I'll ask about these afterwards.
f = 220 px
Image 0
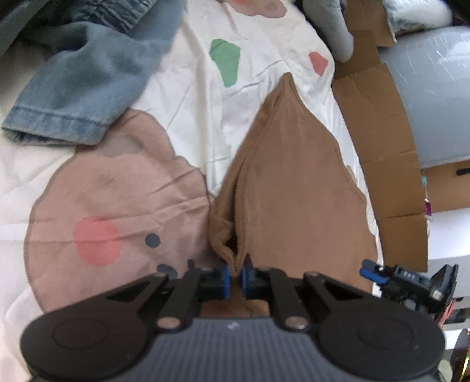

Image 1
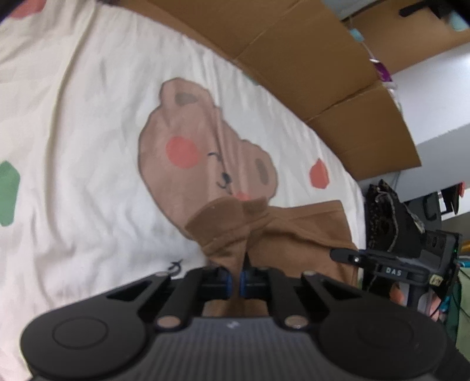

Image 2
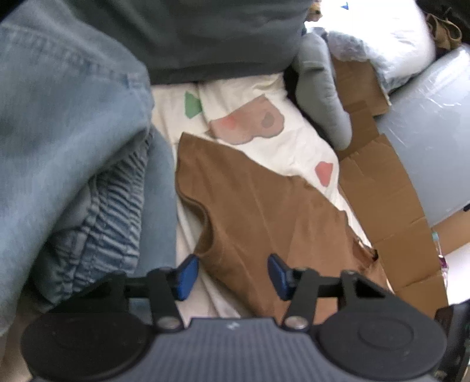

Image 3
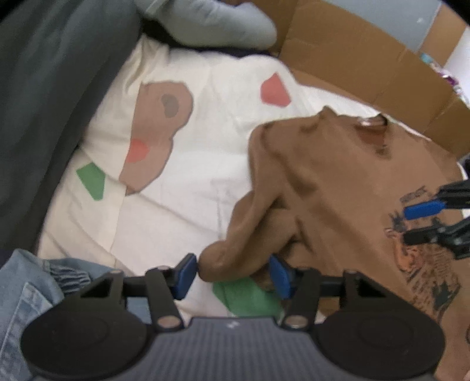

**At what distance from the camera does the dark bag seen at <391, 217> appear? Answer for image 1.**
0.392 metres, roughly.

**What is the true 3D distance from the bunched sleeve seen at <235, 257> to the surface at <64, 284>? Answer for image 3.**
It comes to 0.141 metres.

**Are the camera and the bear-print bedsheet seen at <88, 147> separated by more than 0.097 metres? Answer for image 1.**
Yep.

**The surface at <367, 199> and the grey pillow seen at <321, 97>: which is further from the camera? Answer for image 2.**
The surface at <367, 199> is the more distant one.

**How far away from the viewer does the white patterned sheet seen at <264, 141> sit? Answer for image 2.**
Somewhere near 0.330 metres.

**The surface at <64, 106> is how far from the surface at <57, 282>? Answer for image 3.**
Straight line: 0.177 metres.

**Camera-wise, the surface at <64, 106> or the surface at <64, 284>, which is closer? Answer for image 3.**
It looks like the surface at <64, 284> is nearer.

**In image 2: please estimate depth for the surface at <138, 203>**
Maybe 0.137 metres.

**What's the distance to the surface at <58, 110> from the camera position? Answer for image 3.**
0.158 metres or so.

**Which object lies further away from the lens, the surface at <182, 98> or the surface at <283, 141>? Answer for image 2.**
the surface at <283, 141>

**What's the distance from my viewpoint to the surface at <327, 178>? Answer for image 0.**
Somewhere near 0.328 metres.

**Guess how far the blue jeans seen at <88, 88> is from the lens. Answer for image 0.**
Its depth is about 0.112 metres.

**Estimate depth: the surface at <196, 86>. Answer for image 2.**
It's 0.302 metres away.

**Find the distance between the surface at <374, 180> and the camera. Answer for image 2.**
Maybe 0.547 metres.

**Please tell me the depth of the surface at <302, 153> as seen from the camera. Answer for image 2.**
The camera is 0.353 metres from the surface at <302, 153>.

